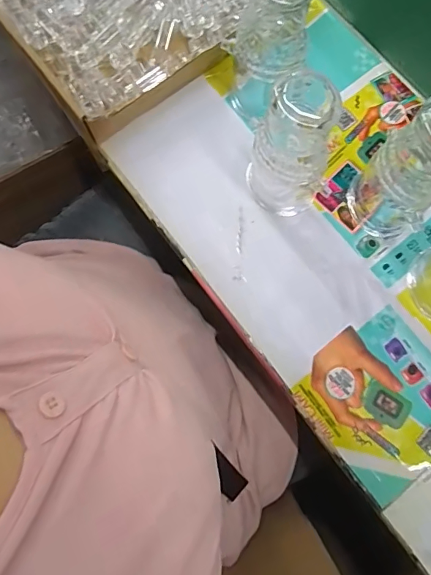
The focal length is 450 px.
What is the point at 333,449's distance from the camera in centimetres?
45.0

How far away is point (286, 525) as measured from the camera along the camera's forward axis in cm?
60.3

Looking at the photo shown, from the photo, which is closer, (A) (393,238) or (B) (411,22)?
(A) (393,238)

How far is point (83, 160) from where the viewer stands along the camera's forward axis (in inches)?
24.82

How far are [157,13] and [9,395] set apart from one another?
0.423 m

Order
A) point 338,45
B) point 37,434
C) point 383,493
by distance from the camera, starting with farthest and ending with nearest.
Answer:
point 338,45
point 383,493
point 37,434

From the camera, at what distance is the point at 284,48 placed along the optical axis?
1.254 ft

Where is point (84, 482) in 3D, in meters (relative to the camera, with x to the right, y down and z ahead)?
(-0.068, 0.099, 0.263)

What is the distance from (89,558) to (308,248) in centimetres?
33.2

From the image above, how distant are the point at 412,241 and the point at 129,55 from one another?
0.373 meters

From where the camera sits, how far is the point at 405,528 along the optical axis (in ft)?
1.438

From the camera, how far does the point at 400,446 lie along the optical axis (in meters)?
0.444

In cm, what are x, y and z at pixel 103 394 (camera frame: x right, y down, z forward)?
(-6.8, 6.2, 29.8)

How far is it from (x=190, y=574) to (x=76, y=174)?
0.528 meters

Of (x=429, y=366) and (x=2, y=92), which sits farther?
(x=2, y=92)

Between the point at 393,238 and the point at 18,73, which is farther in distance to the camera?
the point at 18,73

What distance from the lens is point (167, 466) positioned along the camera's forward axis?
0.975ft

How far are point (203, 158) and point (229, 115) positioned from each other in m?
0.056

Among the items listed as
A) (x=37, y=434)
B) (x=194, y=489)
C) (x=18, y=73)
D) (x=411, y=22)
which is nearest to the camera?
(x=37, y=434)

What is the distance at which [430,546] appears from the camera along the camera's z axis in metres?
0.430

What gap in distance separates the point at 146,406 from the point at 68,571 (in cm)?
9.9

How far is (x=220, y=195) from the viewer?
1.643 ft

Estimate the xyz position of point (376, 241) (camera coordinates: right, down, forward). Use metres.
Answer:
(0.174, -0.054, 0.471)
